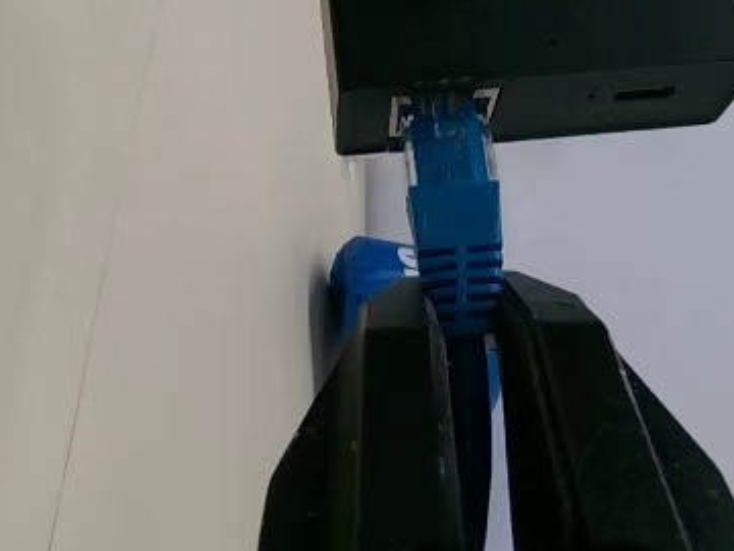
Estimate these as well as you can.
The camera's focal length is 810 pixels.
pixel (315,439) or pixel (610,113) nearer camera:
Pixel (315,439).
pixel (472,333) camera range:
9.3 cm.
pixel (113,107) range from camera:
34.4 cm.
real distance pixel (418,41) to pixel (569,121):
2.7 cm.
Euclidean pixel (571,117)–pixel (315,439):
6.6 cm.
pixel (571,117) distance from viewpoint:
11.5 cm.
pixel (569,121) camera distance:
11.6 cm.
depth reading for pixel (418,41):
10.4 cm.
